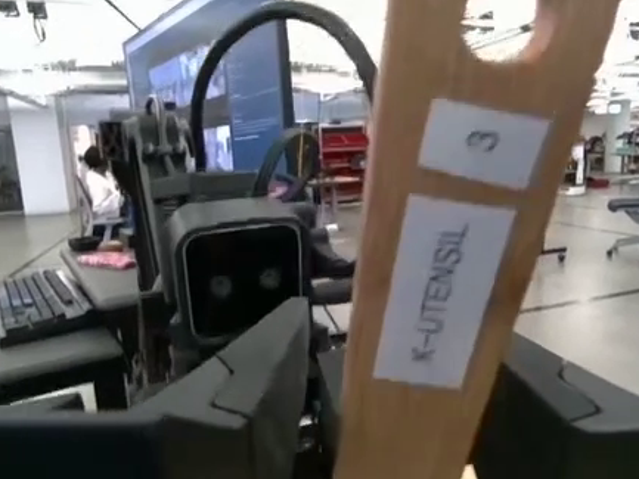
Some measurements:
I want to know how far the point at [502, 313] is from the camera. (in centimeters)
Roughly 6.4 centimeters
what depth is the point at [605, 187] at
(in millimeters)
Roughly 5876 millimeters
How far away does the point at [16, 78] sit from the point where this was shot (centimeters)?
Roughly 559.1 centimeters
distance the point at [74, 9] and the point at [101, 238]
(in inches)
Roughly 215.6 inches
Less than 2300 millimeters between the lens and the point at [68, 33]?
No
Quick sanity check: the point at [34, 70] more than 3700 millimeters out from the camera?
Yes
